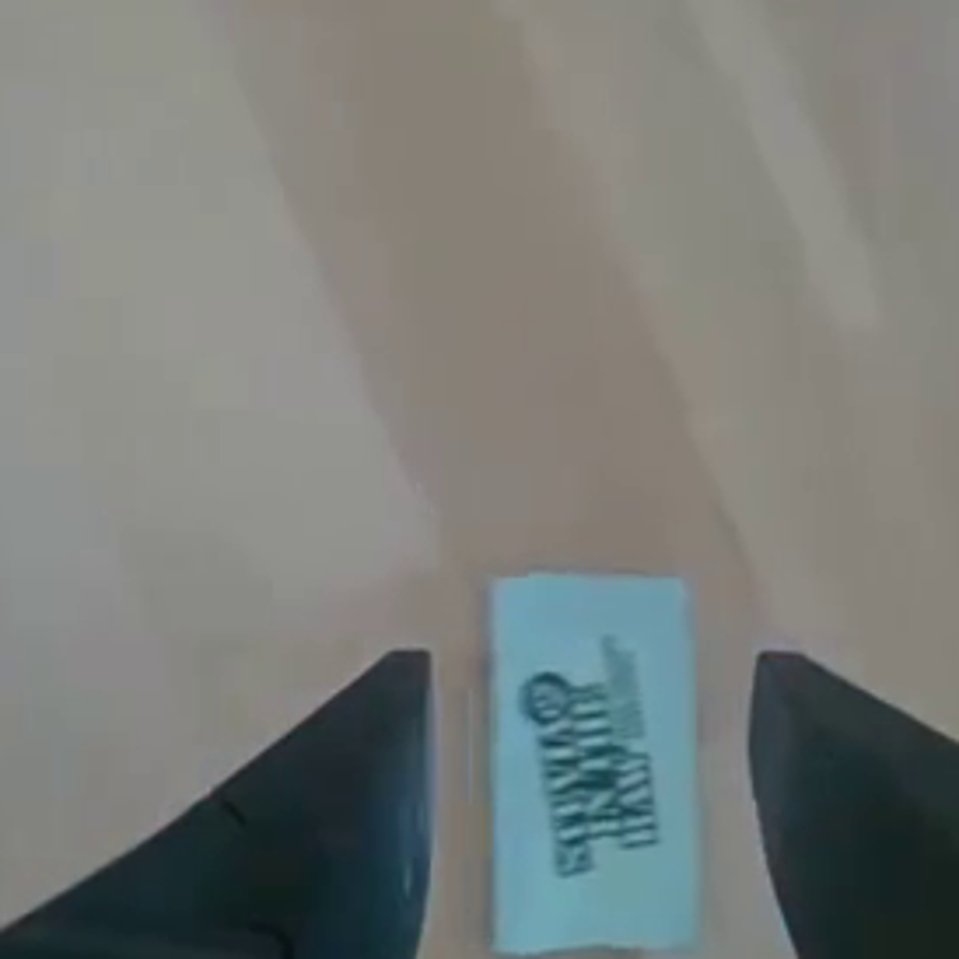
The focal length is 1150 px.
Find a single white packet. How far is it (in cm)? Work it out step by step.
Position in the image: (596, 764)
Opposite edges: (592, 574), (597, 945)
Size in pixels = sqrt((597 - 592)^2 + (945 - 574)^2) = 371 px
Actual size: about 6.2 cm
Distance from the camera = focal length * actual size / size in pixels = 1150 * 6.2 / 371 = 19.2 cm
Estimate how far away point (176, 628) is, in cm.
18.0
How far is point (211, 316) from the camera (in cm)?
18.3
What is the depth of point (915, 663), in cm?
20.5
